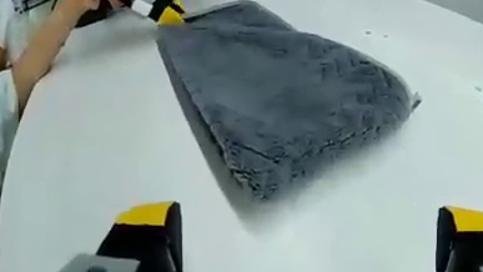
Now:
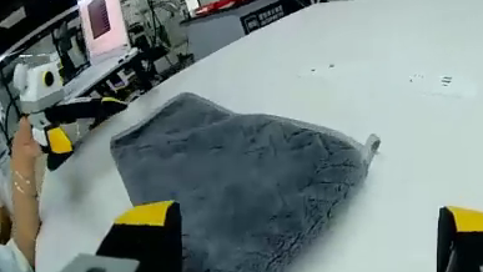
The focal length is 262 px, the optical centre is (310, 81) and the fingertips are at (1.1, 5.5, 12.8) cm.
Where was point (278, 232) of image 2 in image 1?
[337, 125]
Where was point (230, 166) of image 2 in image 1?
[291, 68]
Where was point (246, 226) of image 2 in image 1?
[303, 114]
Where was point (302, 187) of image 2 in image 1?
[361, 102]
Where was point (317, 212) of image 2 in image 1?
[371, 123]
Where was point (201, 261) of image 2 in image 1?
[255, 127]
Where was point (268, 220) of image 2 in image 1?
[327, 115]
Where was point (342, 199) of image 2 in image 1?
[390, 123]
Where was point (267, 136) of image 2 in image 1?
[333, 57]
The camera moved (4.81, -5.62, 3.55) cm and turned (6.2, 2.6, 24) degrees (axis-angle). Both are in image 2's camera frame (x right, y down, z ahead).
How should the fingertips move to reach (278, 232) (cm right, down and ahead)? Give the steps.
Match in image 1: (337, 125)
Lens distortion: too large to triangulate
Depth ≈ 15.5 cm
Right of the camera ≈ -2.1 cm
Down from the camera ≈ 10.3 cm
From the fingertips = (right, down, depth) − fingertips = (-2.1, 10.3, 15.5) − (1.1, 5.5, 12.8) = (-3.2, 4.8, 2.7) cm
If I closed now, would that point be between the fingertips? no
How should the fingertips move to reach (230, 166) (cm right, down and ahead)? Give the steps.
Match in image 1: (291, 68)
Lens distortion: too large to triangulate
Depth ≈ 22.6 cm
Right of the camera ≈ -7.4 cm
Down from the camera ≈ 7.9 cm
From the fingertips = (right, down, depth) − fingertips = (-7.4, 7.9, 22.6) − (1.1, 5.5, 12.8) = (-8.5, 2.4, 9.8) cm
If I closed now, would that point be between the fingertips? no
